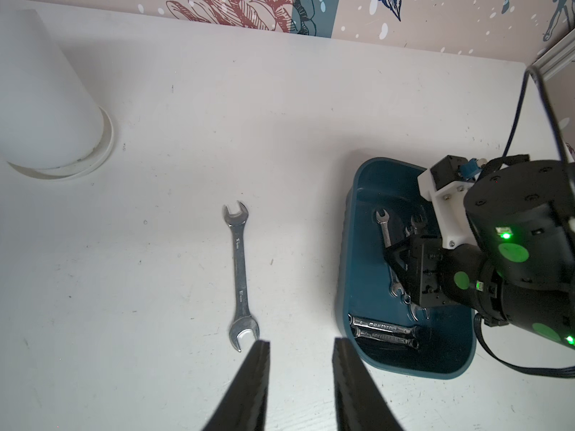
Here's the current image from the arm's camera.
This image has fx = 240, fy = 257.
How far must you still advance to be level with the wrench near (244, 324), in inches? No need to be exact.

6 in.

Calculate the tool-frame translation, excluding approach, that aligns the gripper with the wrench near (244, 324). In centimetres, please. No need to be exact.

7 cm to the left, 16 cm down.

